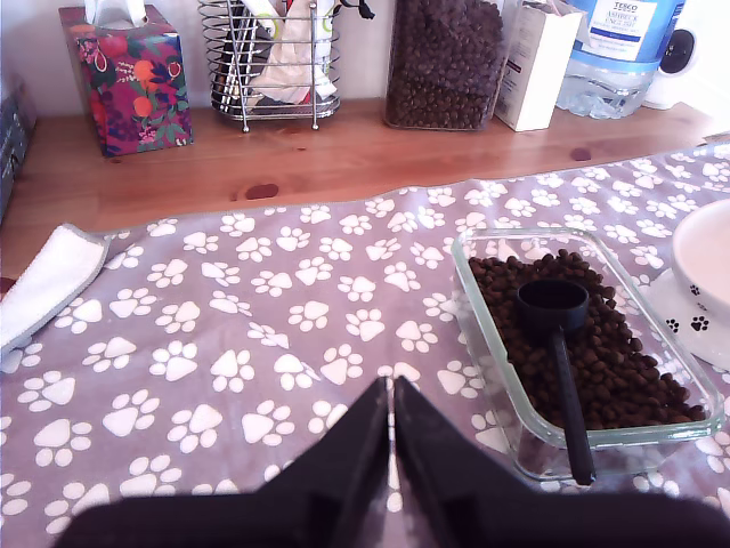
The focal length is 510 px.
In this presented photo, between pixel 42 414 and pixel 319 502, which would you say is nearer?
pixel 319 502

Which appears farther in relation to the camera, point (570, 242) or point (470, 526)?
point (570, 242)

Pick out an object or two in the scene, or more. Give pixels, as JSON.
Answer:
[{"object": "glass dish", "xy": [503, 341]}]

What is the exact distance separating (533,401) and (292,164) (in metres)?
0.377

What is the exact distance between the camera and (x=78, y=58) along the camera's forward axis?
0.501 m

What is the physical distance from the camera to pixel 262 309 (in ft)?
1.278

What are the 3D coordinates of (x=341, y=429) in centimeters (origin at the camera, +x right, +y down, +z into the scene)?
(-0.6, 2.9, 10.1)

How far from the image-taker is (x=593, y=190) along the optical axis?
569 mm

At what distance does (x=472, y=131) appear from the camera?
66.7 centimetres

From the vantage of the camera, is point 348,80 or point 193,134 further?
point 348,80

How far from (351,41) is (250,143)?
21.5 cm

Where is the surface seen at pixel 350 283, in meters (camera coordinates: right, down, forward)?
(-0.018, 0.003, 0.422)

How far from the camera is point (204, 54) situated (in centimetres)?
63.0

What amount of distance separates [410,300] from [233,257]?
15.3 cm

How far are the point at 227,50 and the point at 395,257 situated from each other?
0.339 meters

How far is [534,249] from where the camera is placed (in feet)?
1.330

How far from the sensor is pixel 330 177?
1.810 feet

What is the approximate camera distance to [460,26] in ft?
1.956
